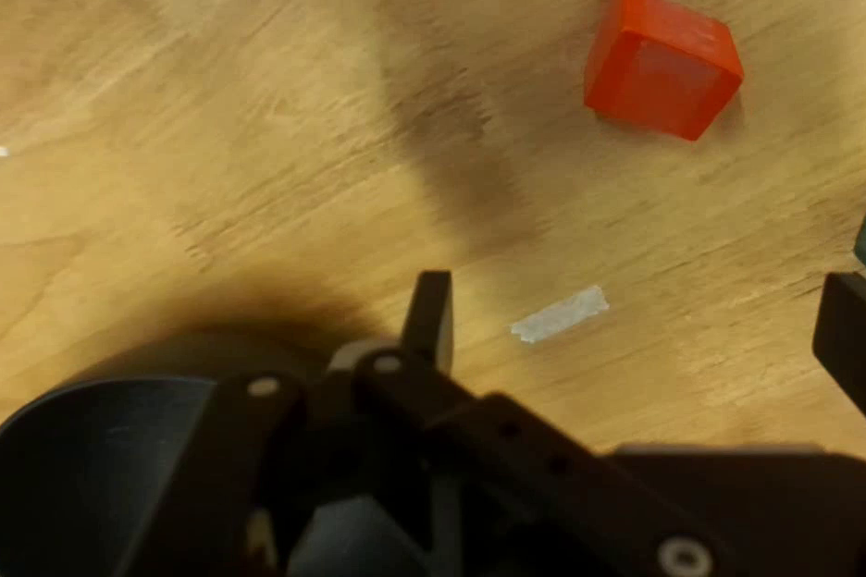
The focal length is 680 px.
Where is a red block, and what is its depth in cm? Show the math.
Location: (661, 64)
Endpoints: (637, 128), (689, 9)
Size in the image = sqrt((689 - 637)**2 + (128 - 9)**2) = 130 px
True size ~ 4.1 cm
Distance from the camera = focal length * true size / size in the image = 680 * 4.1 / 130 = 21.4 cm
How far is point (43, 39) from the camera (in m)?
0.24
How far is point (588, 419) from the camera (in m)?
0.30
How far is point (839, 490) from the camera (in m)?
0.09
